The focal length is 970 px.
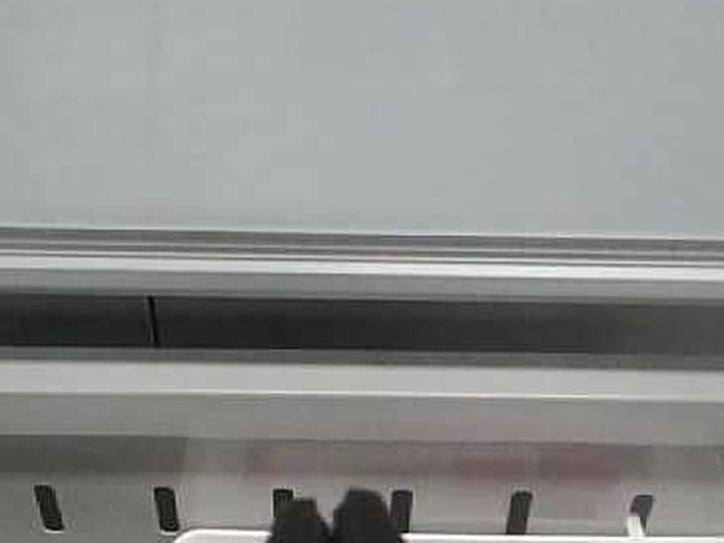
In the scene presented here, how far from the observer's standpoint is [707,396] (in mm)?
292

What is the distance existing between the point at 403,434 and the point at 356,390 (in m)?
0.023

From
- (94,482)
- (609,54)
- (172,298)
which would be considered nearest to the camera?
(609,54)

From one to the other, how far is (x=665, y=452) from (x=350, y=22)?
181mm

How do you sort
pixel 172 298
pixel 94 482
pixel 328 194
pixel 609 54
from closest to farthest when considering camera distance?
pixel 609 54 → pixel 328 194 → pixel 172 298 → pixel 94 482

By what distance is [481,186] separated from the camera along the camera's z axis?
249 millimetres

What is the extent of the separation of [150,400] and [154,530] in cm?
7.6

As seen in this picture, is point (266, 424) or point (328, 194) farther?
point (266, 424)

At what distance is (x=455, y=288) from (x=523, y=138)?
1.75 inches

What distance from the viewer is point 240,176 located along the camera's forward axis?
0.246 meters

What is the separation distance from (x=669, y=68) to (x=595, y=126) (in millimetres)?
21

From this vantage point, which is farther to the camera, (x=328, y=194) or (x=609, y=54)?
(x=328, y=194)

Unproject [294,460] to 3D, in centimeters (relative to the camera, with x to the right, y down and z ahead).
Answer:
(-2.2, 6.2, 32.0)

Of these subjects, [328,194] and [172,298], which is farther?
[172,298]

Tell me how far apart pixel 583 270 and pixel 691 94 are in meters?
0.052

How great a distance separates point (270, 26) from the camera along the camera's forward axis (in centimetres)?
22.3

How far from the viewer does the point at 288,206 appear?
252 mm

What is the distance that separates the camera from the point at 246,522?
13.39 inches

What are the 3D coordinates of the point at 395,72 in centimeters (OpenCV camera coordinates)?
(0.8, -4.6, 23.0)

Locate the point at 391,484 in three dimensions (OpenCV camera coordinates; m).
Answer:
(0.010, 0.072, 0.330)

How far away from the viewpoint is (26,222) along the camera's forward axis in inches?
9.96

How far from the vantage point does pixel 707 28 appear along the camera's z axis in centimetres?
22.6

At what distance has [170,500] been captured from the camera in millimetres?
332
